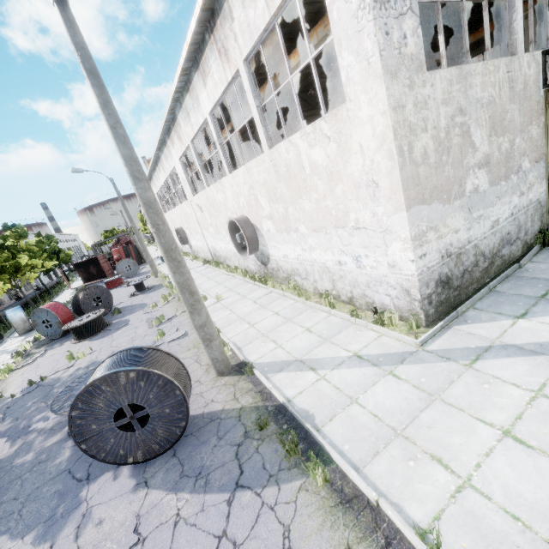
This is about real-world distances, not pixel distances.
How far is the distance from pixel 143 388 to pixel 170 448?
1.46 metres

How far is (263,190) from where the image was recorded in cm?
1062

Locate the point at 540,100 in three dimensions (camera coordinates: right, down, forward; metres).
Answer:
(7.60, -4.95, 7.83)

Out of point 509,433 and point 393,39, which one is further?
point 393,39

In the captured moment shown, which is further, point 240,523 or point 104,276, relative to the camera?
point 104,276

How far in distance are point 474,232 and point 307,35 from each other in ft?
20.6

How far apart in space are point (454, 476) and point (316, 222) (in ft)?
21.8

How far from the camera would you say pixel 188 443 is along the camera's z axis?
5.60 metres

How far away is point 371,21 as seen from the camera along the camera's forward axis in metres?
4.84

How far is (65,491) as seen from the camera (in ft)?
17.8

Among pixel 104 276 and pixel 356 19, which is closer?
pixel 356 19

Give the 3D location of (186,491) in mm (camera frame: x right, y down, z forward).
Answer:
(-1484, 3656, 4633)

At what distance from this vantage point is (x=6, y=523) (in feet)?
16.9

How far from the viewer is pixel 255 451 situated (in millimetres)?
4930

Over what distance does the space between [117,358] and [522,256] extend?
37.1 ft

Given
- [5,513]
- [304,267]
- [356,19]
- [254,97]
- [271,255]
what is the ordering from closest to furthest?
[356,19], [5,513], [254,97], [304,267], [271,255]

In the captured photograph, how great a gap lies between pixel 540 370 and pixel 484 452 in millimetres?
2037

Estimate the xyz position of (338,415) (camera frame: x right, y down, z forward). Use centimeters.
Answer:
(118, 262, 509)

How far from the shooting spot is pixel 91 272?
3675 cm

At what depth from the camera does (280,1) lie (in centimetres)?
630

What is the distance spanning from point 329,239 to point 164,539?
737cm

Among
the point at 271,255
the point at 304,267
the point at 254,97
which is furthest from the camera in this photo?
the point at 271,255

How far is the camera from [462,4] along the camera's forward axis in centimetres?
607
